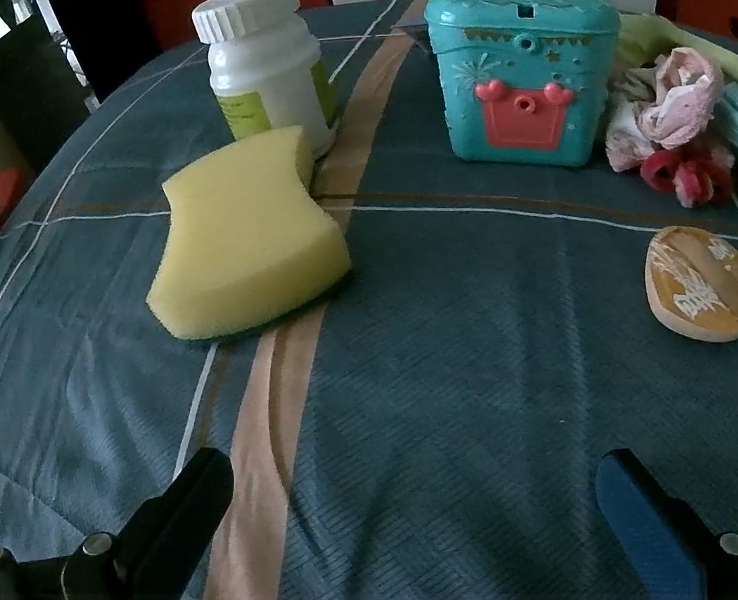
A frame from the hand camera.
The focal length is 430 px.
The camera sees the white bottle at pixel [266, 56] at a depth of seventeen centimetres.
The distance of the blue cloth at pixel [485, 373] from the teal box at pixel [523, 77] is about twelve centimetres.
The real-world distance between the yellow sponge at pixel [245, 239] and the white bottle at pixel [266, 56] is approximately nine centimetres.
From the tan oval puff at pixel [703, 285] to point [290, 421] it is fifteen centimetres.
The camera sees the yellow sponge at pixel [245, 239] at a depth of fifteen centimetres.
